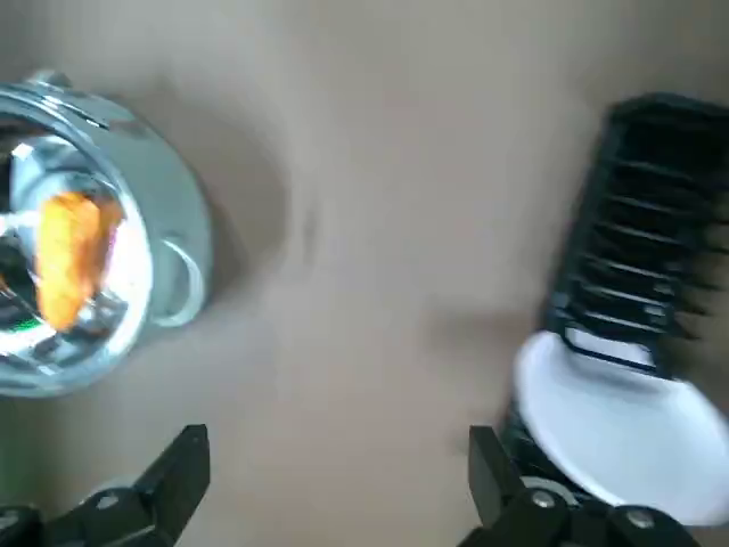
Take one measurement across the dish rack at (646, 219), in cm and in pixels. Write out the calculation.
Real size ≈ 23.6 cm
Opposite edges: (612, 362), (692, 100)
Size in pixels = √((692 - 612)² + (362 - 100)²) = 274 px
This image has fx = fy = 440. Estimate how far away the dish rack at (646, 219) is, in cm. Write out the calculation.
Distance from the camera = focal length · real size / size in pixels = 440 · 23.6 / 274 = 37.9 cm
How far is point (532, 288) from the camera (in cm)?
46.2
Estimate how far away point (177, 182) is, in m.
0.406
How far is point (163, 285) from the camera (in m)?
0.361
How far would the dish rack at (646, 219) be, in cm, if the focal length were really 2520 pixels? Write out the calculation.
Distance from the camera = focal length · real size / size in pixels = 2520 · 23.6 / 274 = 217.1 cm
